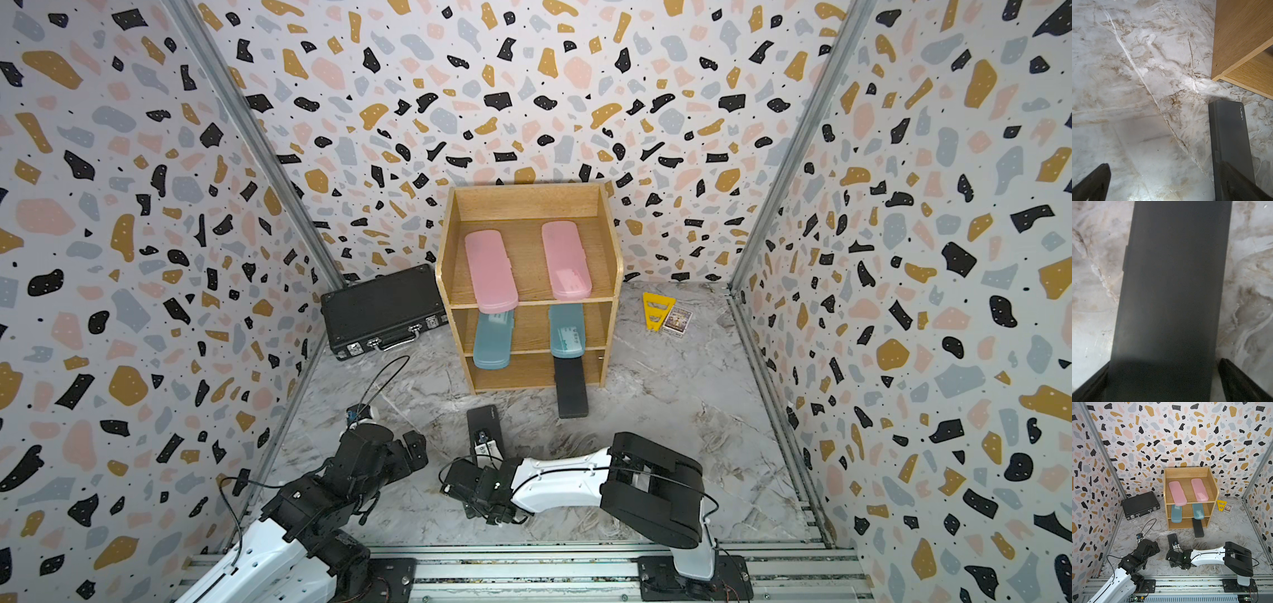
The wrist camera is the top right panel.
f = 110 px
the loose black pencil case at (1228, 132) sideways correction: Right by 117 mm
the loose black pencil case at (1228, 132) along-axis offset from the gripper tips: 100 mm
